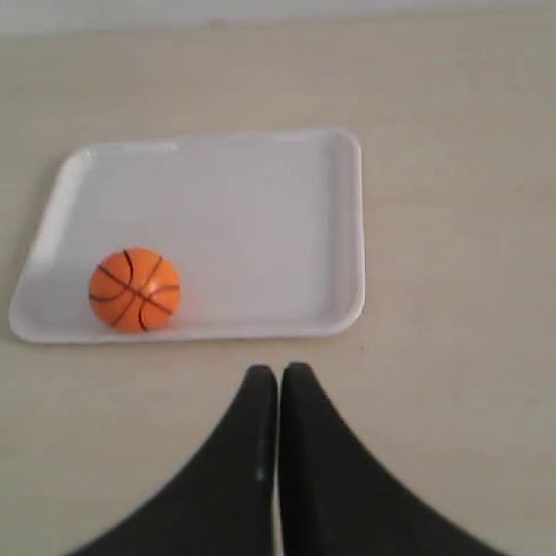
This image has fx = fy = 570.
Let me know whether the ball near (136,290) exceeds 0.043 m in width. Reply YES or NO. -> YES
